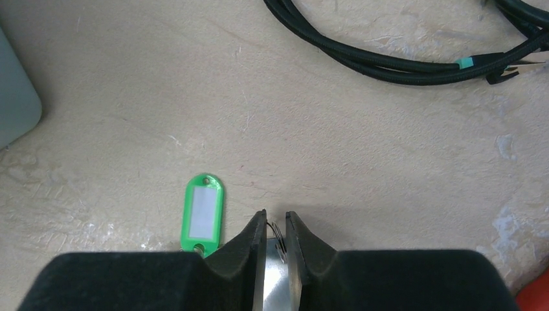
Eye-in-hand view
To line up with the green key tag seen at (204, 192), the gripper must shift left.
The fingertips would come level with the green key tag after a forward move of 0.013 m.
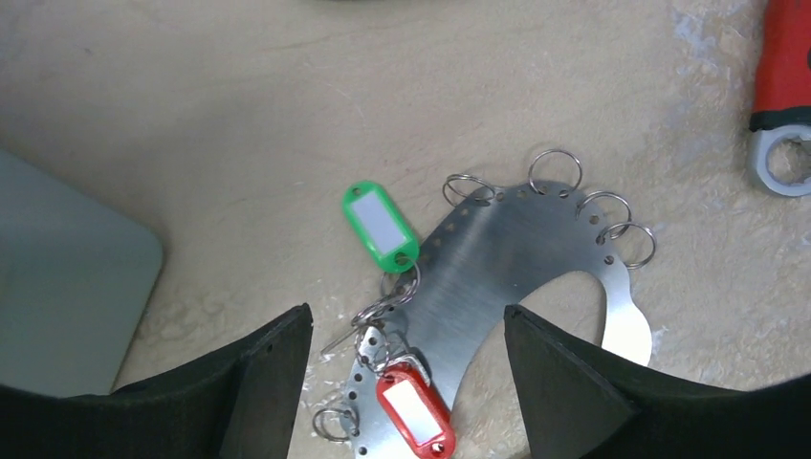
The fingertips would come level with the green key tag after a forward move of 0.049 m.
